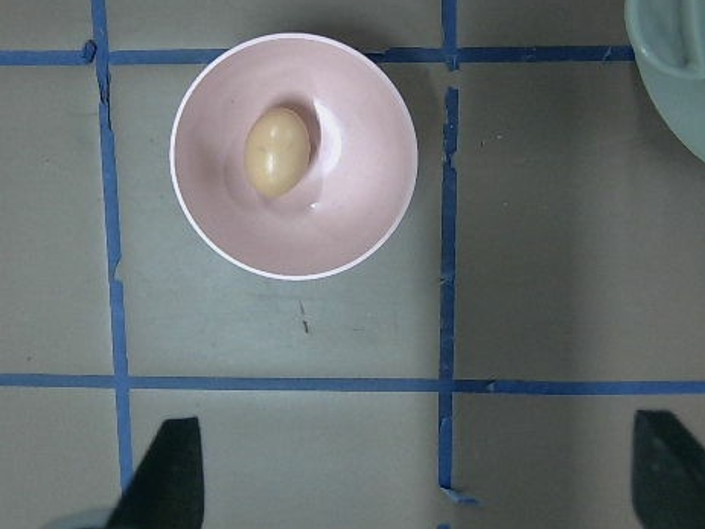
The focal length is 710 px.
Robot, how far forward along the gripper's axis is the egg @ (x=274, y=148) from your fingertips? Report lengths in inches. 11.5 in
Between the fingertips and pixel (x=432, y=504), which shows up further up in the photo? the fingertips
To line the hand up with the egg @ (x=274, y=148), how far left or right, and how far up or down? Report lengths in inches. left 2.6 in, up 1.8 in
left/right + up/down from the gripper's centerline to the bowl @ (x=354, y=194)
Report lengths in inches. left 0.7 in, up 0.5 in
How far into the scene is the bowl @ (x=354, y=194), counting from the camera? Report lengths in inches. 18.5 in
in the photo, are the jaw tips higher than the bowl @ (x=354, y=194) no
